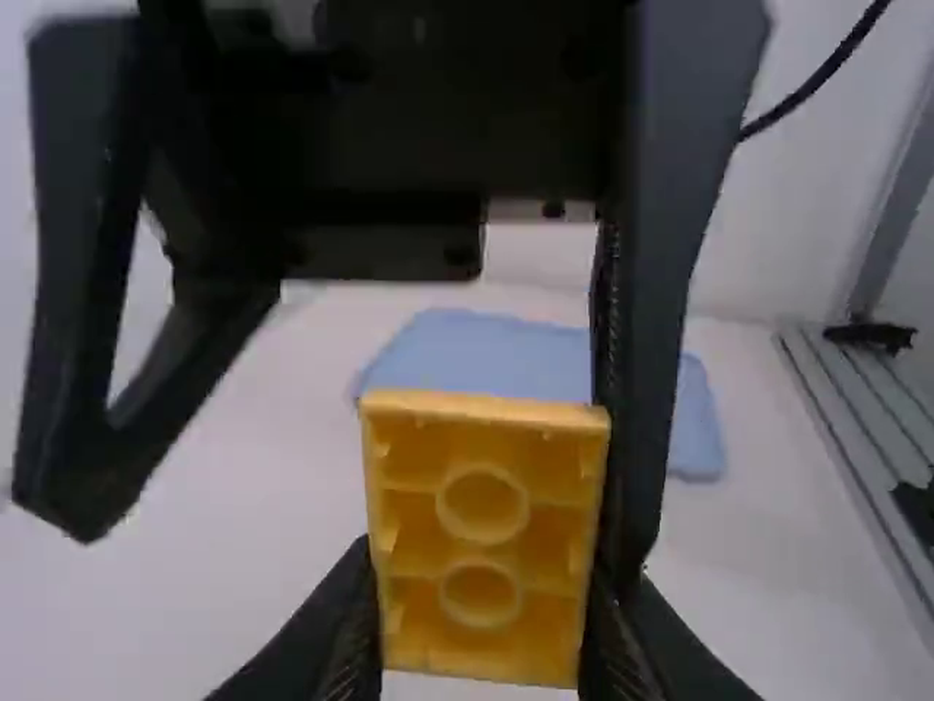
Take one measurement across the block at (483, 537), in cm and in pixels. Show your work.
True size ≈ 3.1 cm
Edge pixels: (370, 527), (592, 547)
Apparent size = √((592 − 370)² + (547 − 527)²) = 223 px
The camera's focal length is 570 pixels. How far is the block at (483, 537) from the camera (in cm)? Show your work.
Depth = focal length × true size ÷ apparent size = 570 × 3.1 ÷ 223 = 7.9 cm
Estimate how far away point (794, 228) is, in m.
0.821
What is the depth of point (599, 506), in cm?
7.6
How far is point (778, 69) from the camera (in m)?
0.739
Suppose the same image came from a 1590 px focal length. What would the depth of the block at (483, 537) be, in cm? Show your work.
Depth = focal length × true size ÷ apparent size = 1590 × 3.1 ÷ 223 = 22.1 cm
